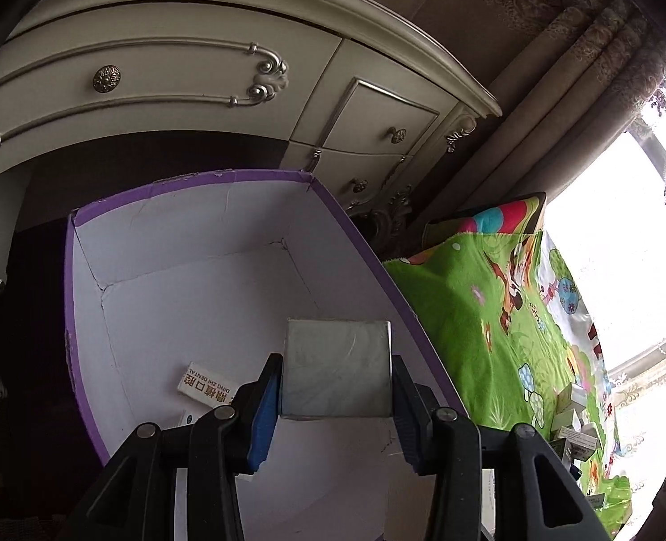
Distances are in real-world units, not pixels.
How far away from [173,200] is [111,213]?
5.7 cm

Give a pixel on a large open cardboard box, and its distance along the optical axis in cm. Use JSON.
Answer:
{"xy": [196, 266], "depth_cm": 27.9}

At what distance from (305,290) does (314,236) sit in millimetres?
70

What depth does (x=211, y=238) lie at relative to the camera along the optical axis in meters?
0.273

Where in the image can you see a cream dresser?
[169, 73]

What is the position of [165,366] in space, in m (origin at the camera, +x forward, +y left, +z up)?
(0.209, 0.155, -0.086)

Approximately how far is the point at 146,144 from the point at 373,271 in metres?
0.282

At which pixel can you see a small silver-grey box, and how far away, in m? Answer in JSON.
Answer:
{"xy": [337, 364], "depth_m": 0.102}

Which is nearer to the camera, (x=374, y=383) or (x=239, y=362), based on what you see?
(x=374, y=383)

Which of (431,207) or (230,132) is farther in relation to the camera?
(431,207)

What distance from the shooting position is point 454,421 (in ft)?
0.216

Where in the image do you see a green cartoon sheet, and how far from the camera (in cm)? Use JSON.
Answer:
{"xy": [482, 319], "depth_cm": 24.1}

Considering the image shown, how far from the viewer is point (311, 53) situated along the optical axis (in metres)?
0.219

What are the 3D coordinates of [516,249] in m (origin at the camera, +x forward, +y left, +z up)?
(0.393, -0.310, 0.040)

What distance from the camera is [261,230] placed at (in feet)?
1.018

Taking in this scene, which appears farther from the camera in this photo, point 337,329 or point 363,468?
point 363,468

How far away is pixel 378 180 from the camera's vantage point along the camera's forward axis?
0.489 m

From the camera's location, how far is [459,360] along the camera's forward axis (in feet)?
0.716

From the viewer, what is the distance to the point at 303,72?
0.777 feet

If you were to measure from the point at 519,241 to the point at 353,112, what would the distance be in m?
0.336

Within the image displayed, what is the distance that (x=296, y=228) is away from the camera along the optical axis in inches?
12.62
